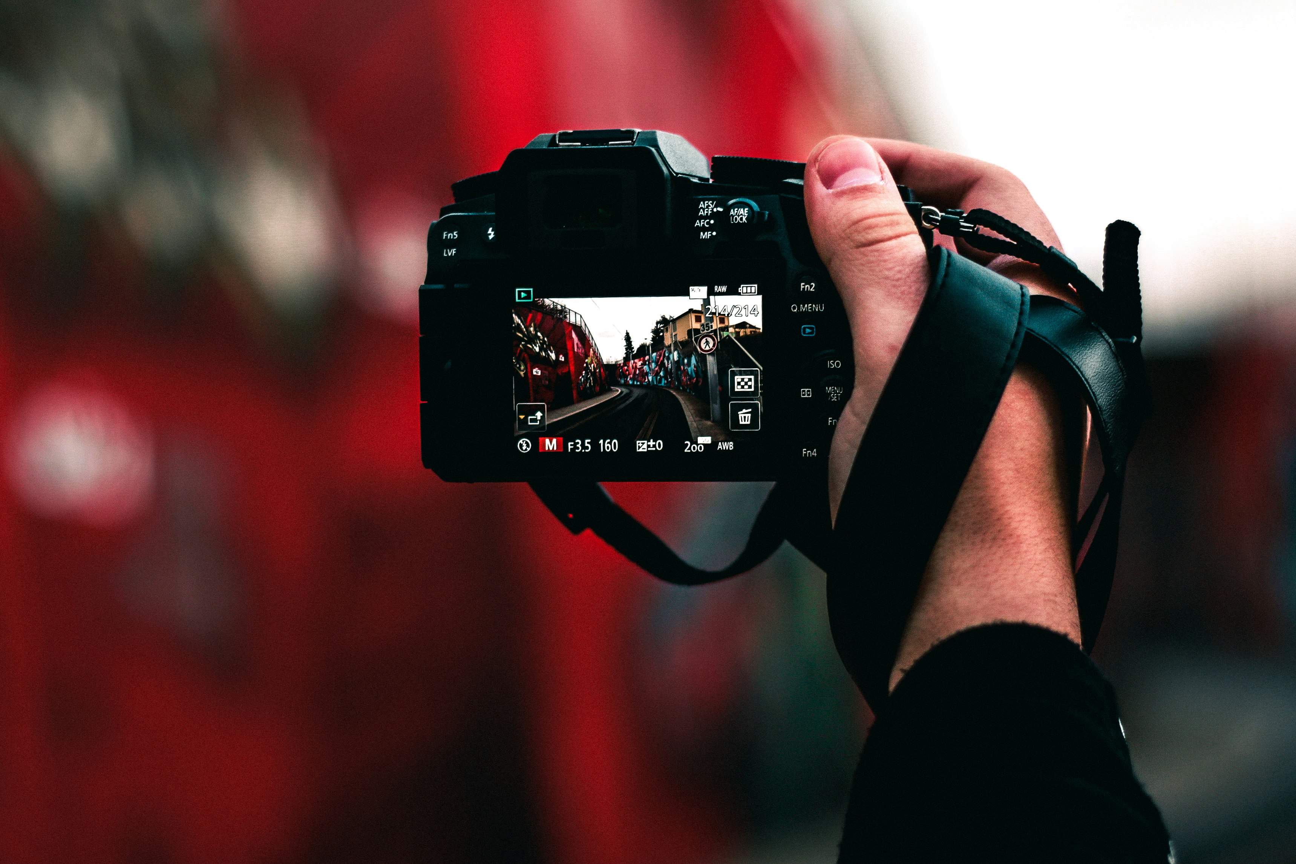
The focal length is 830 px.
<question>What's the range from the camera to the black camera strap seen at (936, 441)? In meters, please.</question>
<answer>Depth: 0.206 meters.</answer>
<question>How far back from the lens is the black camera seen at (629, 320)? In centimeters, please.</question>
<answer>Roughly 23.9 centimeters.</answer>
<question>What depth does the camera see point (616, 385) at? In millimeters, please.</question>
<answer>About 240 millimeters from the camera.</answer>
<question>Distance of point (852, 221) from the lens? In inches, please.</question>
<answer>It's roughly 9.1 inches from the lens.</answer>
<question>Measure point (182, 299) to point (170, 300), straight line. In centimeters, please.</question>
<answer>Somewhere around 0.4 centimeters.</answer>
